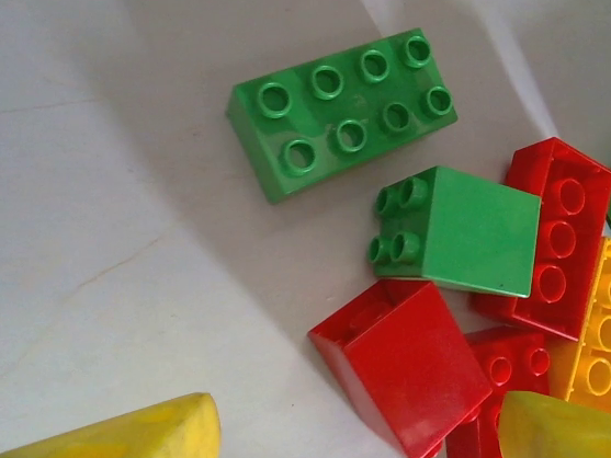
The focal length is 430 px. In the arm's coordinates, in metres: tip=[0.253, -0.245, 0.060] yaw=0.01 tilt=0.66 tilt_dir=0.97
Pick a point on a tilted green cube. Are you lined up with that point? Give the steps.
Tilted green cube: pixel (461, 227)
Where the gripper would land, going straight down: (301, 377)
Error right in the picture ≈ 0.036 m
Error up in the picture ≈ 0.045 m
Picture right, in the arm's axes = (cos(yaw), sin(yaw)) = (cos(0.01), sin(0.01)) = (1.000, 0.010)
Picture up, in the arm's axes = (-sin(yaw), cos(yaw)) = (-0.010, 1.000)
Move = error right × picture right + error up × picture up = 0.036 × (1.000, 0.010) + 0.045 × (-0.010, 1.000) = (0.036, 0.045) m
New position = tip + move = (0.253, -0.245) + (0.036, 0.045) = (0.289, -0.200) m
Length of the move = √(0.036² + 0.045²) = 0.058 m
Lined up (within 0.02 m)? 0.058 ≥ 0.02, so no
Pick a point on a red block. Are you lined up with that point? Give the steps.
Red block: pixel (400, 366)
Where the gripper would land, going straight down: (301, 377)
Error right in the picture ≈ 0.017 m
Error up in the picture ≈ 0.008 m
Picture right, in the arm's axes = (cos(yaw), sin(yaw)) = (cos(0.01), sin(0.01)) = (1.000, 0.010)
Picture up, in the arm's axes = (-sin(yaw), cos(yaw)) = (-0.010, 1.000)
Move = error right × picture right + error up × picture up = 0.017 × (1.000, 0.010) + 0.008 × (-0.010, 1.000) = (0.017, 0.008) m
New position = tip + move = (0.253, -0.245) + (0.017, 0.008) = (0.270, -0.237) m
Length of the move = √(0.017² + 0.008²) = 0.019 m
Lined up (within 0.02 m)? 0.019 < 0.02, so yes
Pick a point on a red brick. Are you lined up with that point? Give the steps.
Red brick: pixel (559, 239)
Where the gripper would land, going straight down: (301, 377)
Error right in the picture ≈ 0.086 m
Error up in the picture ≈ 0.044 m
Picture right, in the arm's axes = (cos(yaw), sin(yaw)) = (cos(0.01), sin(0.01)) = (1.000, 0.010)
Picture up, in the arm's axes = (-sin(yaw), cos(yaw)) = (-0.010, 1.000)
Move = error right × picture right + error up × picture up = 0.086 × (1.000, 0.010) + 0.044 × (-0.010, 1.000) = (0.086, 0.045) m
New position = tip + move = (0.253, -0.245) + (0.086, 0.045) = (0.339, -0.200) m
Length of the move = √(0.086² + 0.045²) = 0.097 m
Lined up (within 0.02 m)? 0.097 ≥ 0.02, so no
